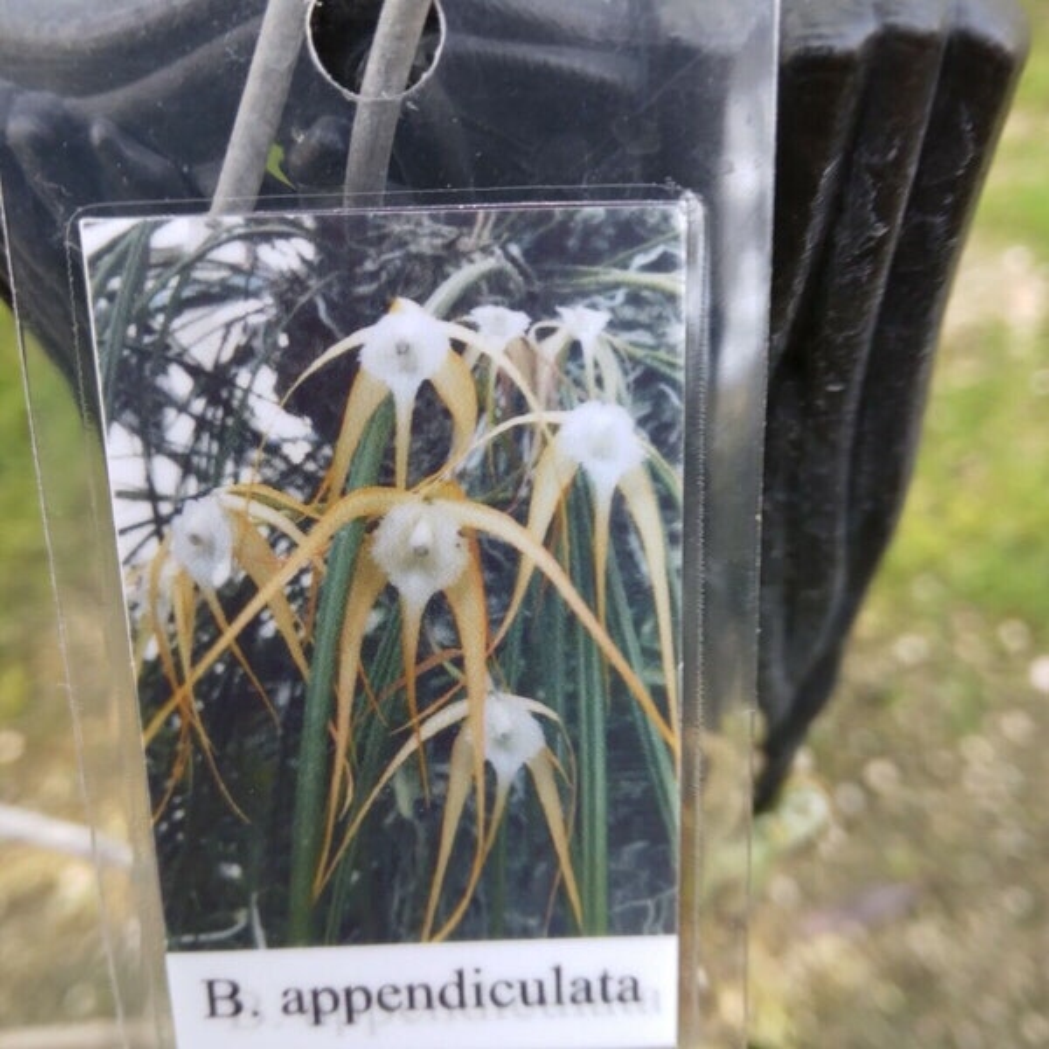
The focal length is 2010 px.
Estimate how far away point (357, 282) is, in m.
0.115
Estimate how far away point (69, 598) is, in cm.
12.6
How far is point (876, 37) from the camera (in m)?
0.120
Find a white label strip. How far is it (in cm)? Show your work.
Position in the image: (434, 995)
Edges: (175, 999), (675, 992)
Apparent span = √((675 - 175)² + (999 - 992)²) = 500 px
True span ≈ 3.1 cm
Depth = focal length × true span / apparent span = 2010 × 3.1 / 500 = 12.5 cm
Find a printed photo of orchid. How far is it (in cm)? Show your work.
Position in the image: (402, 563)
Edges: (376, 212), (434, 936)
Apparent span = √((434 - 376)² + (936 - 212)²) = 726 px
True span ≈ 4.3 cm
Depth = focal length × true span / apparent span = 2010 × 4.3 / 726 = 11.9 cm
